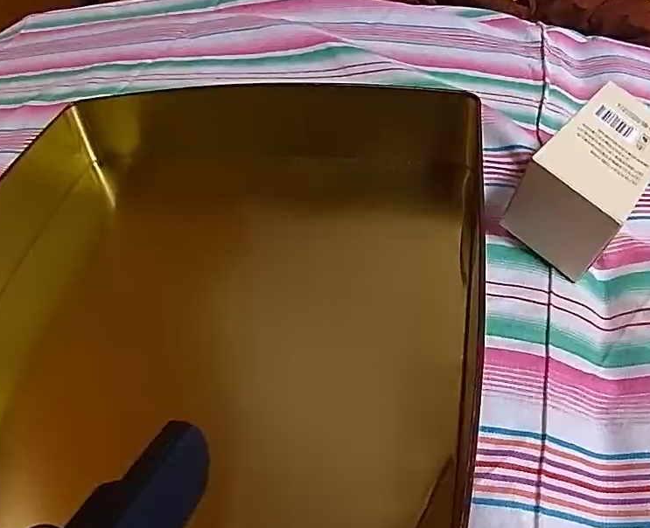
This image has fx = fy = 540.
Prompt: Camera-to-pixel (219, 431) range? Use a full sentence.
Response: Pixel (219, 431) sits 21.5 centimetres from the camera.

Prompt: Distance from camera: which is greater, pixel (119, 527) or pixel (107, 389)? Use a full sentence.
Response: Of pixel (119, 527) and pixel (107, 389), the more distant from the viewpoint is pixel (107, 389).

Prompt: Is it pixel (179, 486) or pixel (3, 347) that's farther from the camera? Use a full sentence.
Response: Between pixel (179, 486) and pixel (3, 347), the more distant from the lens is pixel (3, 347).

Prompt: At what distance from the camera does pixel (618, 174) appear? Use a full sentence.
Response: Pixel (618, 174) sits 21.4 centimetres from the camera.

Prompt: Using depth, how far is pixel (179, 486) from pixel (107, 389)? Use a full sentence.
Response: Measured point to point, pixel (179, 486) and pixel (107, 389) are 15.9 centimetres apart.

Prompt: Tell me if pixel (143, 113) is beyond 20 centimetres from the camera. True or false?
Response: true

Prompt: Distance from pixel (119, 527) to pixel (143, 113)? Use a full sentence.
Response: Taking depth into account, pixel (143, 113) and pixel (119, 527) are 29.8 centimetres apart.

